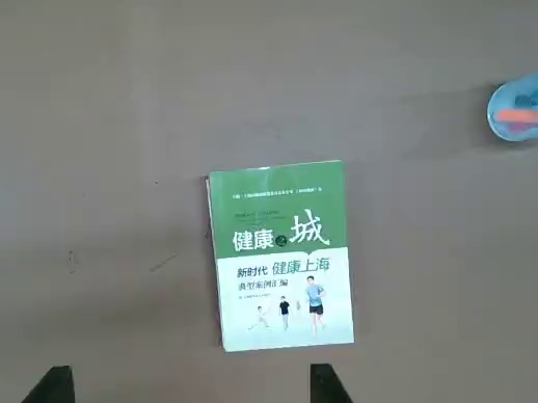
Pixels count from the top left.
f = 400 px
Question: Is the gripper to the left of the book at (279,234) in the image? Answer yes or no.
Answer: Yes.

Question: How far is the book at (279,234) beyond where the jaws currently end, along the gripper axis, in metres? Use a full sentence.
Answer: Measured along the approach axis, the fingertips are short of the book at (279,234) by 0.37 metres.

